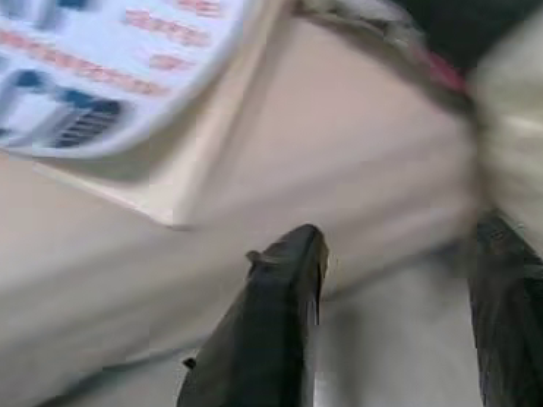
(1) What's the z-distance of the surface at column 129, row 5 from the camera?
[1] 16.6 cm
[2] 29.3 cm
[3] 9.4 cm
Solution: 2
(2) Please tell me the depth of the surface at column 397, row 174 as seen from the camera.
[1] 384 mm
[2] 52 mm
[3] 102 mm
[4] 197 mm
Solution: 1
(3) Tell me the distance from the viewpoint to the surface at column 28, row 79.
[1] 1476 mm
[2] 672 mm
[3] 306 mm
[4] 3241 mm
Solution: 3
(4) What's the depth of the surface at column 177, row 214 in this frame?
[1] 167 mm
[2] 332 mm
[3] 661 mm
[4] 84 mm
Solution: 2
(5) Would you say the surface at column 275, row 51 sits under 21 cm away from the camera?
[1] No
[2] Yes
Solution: 1
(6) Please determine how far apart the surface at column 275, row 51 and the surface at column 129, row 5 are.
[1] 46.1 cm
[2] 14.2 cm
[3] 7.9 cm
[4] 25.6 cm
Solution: 3
